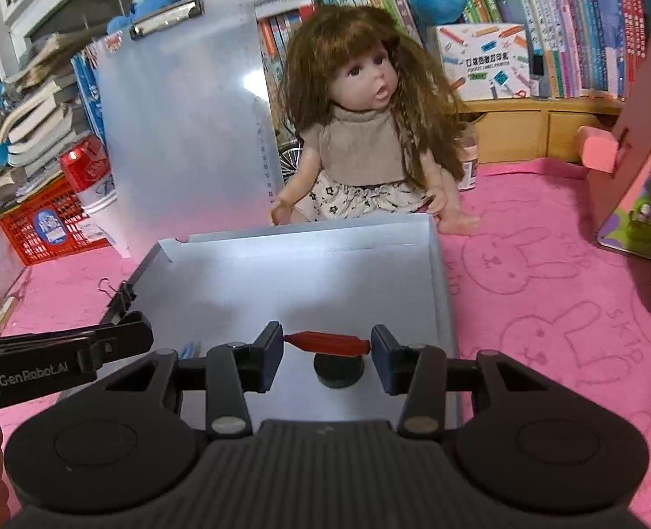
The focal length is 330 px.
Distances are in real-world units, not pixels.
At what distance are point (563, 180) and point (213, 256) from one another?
42.9 centimetres

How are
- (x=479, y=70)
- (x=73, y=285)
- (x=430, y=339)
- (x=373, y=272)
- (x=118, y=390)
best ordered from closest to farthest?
(x=118, y=390), (x=430, y=339), (x=373, y=272), (x=479, y=70), (x=73, y=285)

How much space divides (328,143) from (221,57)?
169 millimetres

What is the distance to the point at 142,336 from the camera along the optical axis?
16.6cm

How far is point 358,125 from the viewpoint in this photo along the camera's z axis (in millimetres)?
294

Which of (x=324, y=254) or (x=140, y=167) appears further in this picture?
(x=140, y=167)

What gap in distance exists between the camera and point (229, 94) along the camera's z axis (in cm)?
32.8

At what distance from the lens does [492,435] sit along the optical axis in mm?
51

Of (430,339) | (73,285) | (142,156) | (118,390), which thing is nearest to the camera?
(118,390)

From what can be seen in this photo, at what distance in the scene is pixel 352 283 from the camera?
27.6cm

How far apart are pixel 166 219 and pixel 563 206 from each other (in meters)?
0.470

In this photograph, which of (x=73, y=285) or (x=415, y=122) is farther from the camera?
(x=73, y=285)

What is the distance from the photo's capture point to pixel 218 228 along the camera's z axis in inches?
14.67

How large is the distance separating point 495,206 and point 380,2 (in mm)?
288

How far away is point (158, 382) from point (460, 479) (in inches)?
2.69

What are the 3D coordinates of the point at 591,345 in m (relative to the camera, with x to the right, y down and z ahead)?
(0.194, 0.062, 0.178)

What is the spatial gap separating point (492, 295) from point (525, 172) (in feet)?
0.710

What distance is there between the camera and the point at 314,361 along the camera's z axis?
0.722 feet

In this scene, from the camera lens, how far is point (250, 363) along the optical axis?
0.096 metres

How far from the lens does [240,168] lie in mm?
353

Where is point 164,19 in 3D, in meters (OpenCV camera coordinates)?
(-0.195, -0.292, 0.280)

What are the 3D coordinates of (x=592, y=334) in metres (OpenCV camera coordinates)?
(0.200, 0.055, 0.183)

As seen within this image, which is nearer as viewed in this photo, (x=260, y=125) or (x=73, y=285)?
(x=260, y=125)
